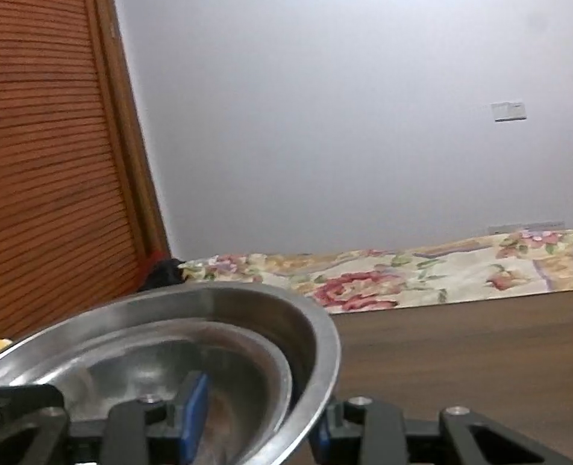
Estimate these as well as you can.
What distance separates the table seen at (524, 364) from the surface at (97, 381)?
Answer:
roughly 12.6 inches
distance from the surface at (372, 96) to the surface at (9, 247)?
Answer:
About 66.4 inches.
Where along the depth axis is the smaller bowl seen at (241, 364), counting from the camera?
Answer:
The depth is 6.4 inches.
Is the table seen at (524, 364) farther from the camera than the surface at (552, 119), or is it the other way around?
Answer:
It's the surface at (552, 119).
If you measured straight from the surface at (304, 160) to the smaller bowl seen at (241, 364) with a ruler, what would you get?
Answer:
82.3 inches
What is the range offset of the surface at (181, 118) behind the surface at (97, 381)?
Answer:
Looks like 84.8 inches.
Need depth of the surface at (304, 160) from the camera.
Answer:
Maybe 87.0 inches.
